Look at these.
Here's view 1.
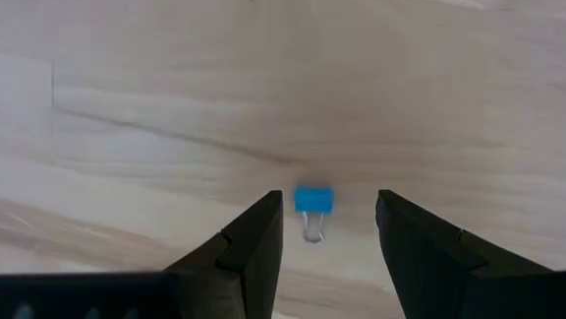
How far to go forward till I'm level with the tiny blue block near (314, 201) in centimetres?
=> 1.3 cm.
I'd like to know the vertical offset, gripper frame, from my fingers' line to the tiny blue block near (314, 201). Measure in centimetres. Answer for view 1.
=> 0.8 cm down.
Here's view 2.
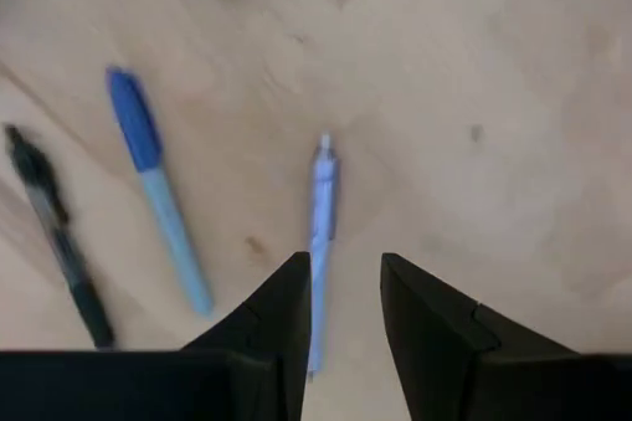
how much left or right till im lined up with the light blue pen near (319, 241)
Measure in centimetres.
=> 0.3 cm left.
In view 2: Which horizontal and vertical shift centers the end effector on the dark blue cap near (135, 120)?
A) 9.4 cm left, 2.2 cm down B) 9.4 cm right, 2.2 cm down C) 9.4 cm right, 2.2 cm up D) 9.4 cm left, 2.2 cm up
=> D) 9.4 cm left, 2.2 cm up
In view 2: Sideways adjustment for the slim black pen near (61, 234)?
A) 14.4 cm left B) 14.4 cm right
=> A) 14.4 cm left
